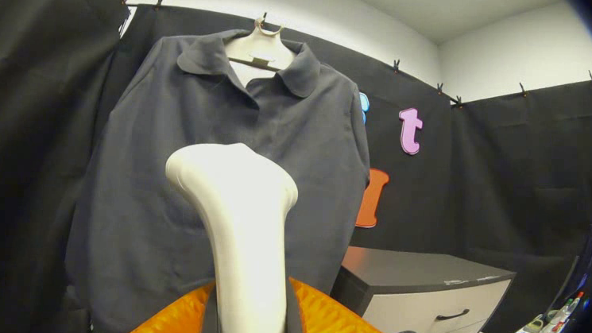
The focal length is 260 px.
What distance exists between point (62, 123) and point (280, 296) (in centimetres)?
99.1

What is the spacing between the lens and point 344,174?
42.9cm

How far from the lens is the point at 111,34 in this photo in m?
0.83

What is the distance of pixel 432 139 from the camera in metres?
1.34

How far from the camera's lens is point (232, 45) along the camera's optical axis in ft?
1.44

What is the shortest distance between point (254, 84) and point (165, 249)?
326 millimetres

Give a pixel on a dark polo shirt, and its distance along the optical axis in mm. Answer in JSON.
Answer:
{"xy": [151, 198], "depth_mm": 317}

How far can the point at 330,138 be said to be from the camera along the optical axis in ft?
1.45

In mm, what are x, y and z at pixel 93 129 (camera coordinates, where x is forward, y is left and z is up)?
(829, 825, 191)

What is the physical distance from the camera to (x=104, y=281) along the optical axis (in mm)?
253

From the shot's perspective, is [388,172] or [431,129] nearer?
[388,172]

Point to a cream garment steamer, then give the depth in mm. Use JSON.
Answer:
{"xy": [243, 261], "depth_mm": 108}

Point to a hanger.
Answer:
(261, 48)

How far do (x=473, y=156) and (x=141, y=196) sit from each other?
157.0 centimetres

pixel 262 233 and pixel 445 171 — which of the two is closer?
pixel 262 233

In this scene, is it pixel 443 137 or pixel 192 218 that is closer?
pixel 192 218

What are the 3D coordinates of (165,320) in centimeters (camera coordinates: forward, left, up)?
(8.0, 5.1, -7.4)

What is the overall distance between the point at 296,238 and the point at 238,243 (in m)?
0.28

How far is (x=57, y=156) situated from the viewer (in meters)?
0.63

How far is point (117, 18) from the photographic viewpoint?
32.63 inches
